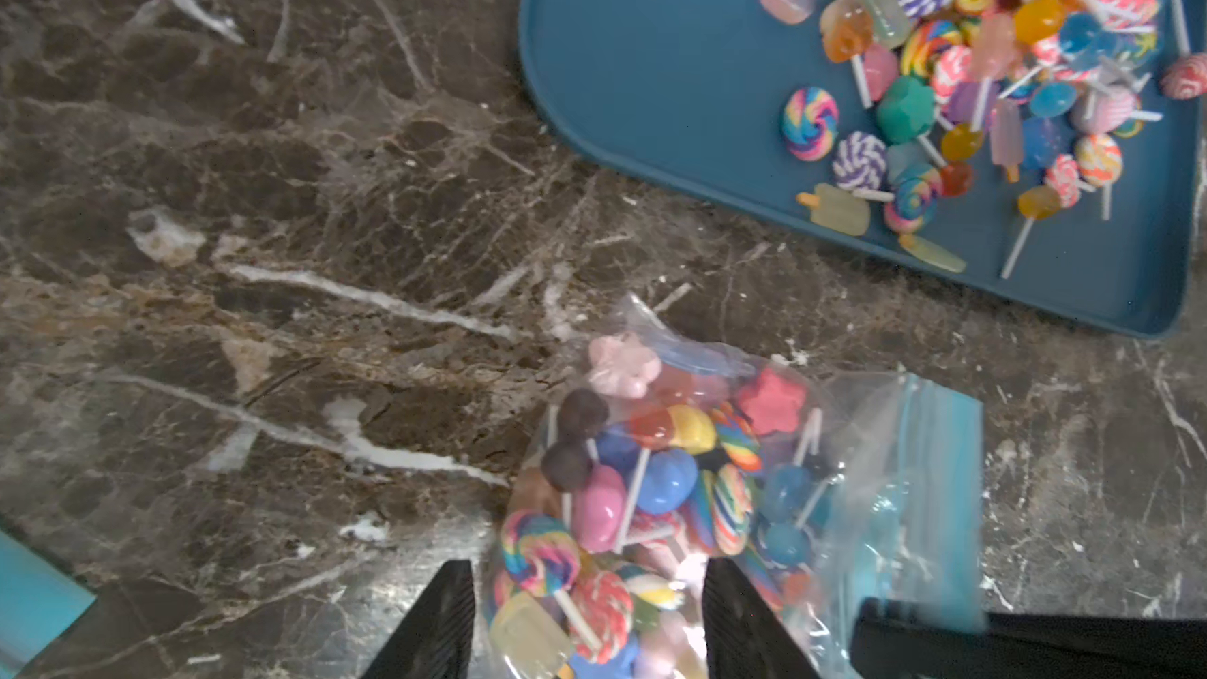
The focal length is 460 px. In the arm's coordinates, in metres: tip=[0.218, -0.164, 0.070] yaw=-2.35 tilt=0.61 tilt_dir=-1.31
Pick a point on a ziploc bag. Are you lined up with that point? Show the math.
Ziploc bag: at (762, 468)
Going straight down, the gripper lands at: (540, 520)
Offset right in the image ~ 0.082 m
Offset up in the image ~ 0.007 m
Image right, in the arm's axes = (cos(yaw), sin(yaw)) = (cos(-2.35), sin(-2.35)) = (-0.703, -0.711)
Image up, in the arm's axes = (-sin(yaw), cos(yaw)) = (0.711, -0.703)
Move = offset right * image right + offset up * image up = 0.082 * (-0.703, -0.711) + 0.007 * (0.711, -0.703) = (-0.053, -0.063) m
Goal = tip + move = (0.218, -0.164) + (-0.053, -0.063) = (0.165, -0.227) m
Length of the move = sqrt((-0.053)**2 + (-0.063)**2) = 0.082 m
Lined up (within 0.02 m)? 0.082 >= 0.02, so no
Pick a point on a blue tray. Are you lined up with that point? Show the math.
Blue tray: at (662, 67)
Going straight down, the gripper lands at: (540, 520)
Offset right in the image ~ 0.045 m
Offset up in the image ~ 0.139 m
Image right, in the arm's axes = (cos(yaw), sin(yaw)) = (cos(-2.35), sin(-2.35)) = (-0.703, -0.711)
Image up, in the arm's axes = (-sin(yaw), cos(yaw)) = (0.711, -0.703)
Move = offset right * image right + offset up * image up = 0.045 * (-0.703, -0.711) + 0.139 * (0.711, -0.703) = (0.067, -0.130) m
Goal = tip + move = (0.218, -0.164) + (0.067, -0.130) = (0.285, -0.294) m
Length of the move = sqrt(0.067**2 + (-0.130)**2) = 0.146 m
Lined up (within 0.02 m)? 0.146 >= 0.02, so no
